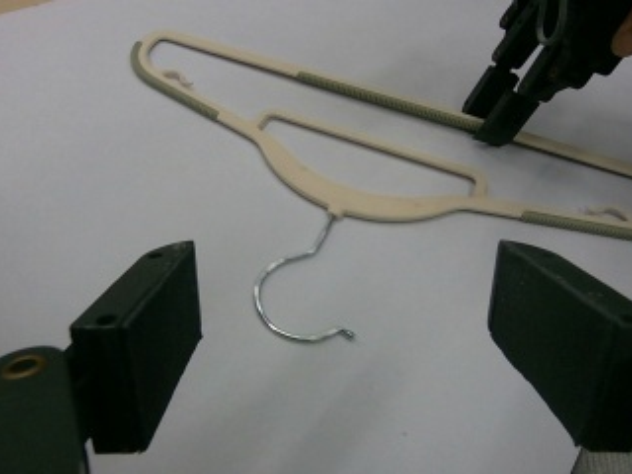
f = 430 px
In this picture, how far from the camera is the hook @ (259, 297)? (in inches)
About 8 in

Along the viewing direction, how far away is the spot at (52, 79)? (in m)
About 0.31 m

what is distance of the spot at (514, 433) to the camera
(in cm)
About 18 cm

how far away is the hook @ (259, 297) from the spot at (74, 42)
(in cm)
About 29 cm

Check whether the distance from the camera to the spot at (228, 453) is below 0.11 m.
Nope

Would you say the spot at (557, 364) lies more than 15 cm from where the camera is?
Nope

